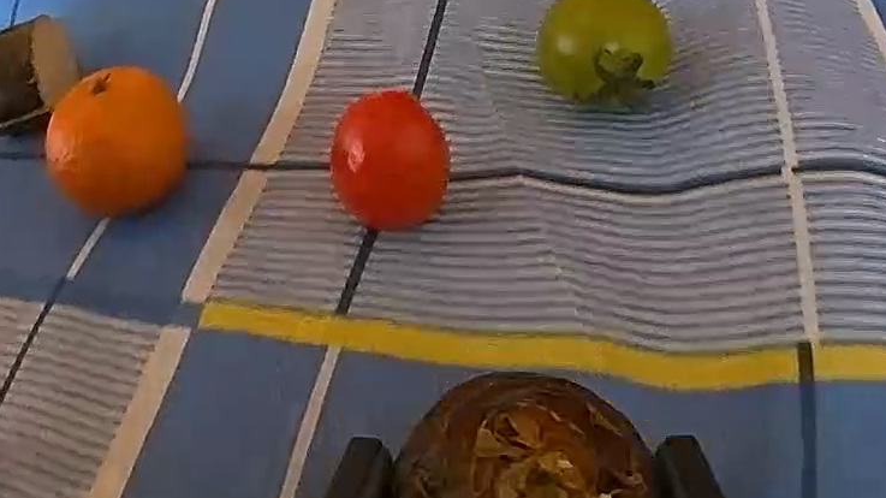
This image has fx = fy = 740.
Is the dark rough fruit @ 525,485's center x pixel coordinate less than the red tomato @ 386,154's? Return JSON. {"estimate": "no"}
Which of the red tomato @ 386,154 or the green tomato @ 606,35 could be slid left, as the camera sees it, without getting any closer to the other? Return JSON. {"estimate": "the red tomato"}
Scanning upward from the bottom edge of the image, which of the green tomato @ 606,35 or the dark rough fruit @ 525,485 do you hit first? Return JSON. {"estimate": "the dark rough fruit"}
